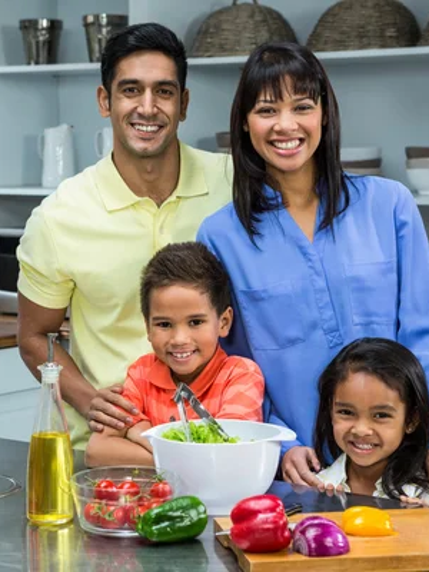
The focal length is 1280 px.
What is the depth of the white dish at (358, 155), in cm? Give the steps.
Edges: (340, 154), (381, 153)
True span ≈ 12.9 cm
Span in pixels = √((381 − 340)² + (154 − 153)²) = 41 px
Distance from the camera = focal length × true span ÷ span in pixels = 1280 × 12.9 ÷ 41 = 402.7 cm
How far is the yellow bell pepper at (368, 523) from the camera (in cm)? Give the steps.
Edges: (341, 523), (392, 523)
True span ≈ 7.2 cm
Span in pixels = 392 − 341 = 51 px
Distance from the camera = focal length × true span ÷ span in pixels = 1280 × 7.2 ÷ 51 = 180.7 cm
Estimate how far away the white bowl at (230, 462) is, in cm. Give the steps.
Edges: (148, 440), (294, 434)
True span ≈ 22.1 cm
Span in pixels = √((294 − 148)² + (440 − 434)²) = 146 px
Distance from the camera = focal length × true span ÷ span in pixels = 1280 × 22.1 ÷ 146 = 193.8 cm
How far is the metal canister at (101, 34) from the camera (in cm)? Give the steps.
Edges: (98, 13), (98, 62)
True span ≈ 17.2 cm
Span in pixels = 62 − 13 = 49 px
Distance from the camera = focal length × true span ÷ span in pixels = 1280 × 17.2 ÷ 49 = 449.3 cm
